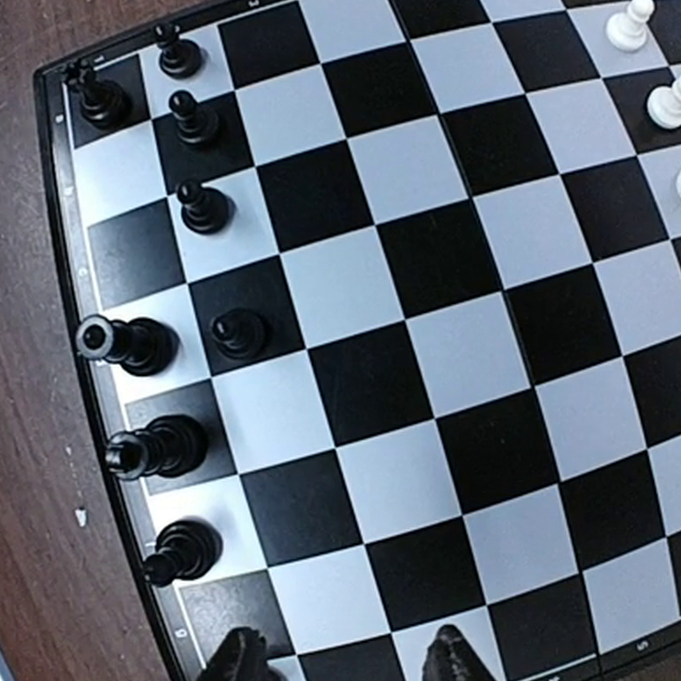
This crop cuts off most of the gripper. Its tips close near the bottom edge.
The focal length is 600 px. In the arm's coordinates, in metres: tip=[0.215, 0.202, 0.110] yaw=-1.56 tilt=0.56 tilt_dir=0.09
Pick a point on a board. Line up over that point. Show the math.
Board: at (495, 426)
Where the gripper would land: (358, 549)
Error right in the image: about 0.042 m
Error up in the image: about 0.037 m
Image right, in the arm's axes = (cos(yaw), sin(yaw)) = (cos(-1.56), sin(-1.56)) = (0.011, -1.000)
Image up, in the arm's axes = (-sin(yaw), cos(yaw)) = (1.000, 0.011)
Move = error right * image right + error up * image up = 0.042 * (0.011, -1.000) + 0.037 * (1.000, 0.011) = (0.037, -0.042) m
New position = tip + move = (0.215, 0.202) + (0.037, -0.042) = (0.252, 0.160) m
Distance to move = sqrt(0.037^2 + (-0.042)^2) = 0.056 m
Already lined up (within 0.02 m)? 0.056 >= 0.02, so no
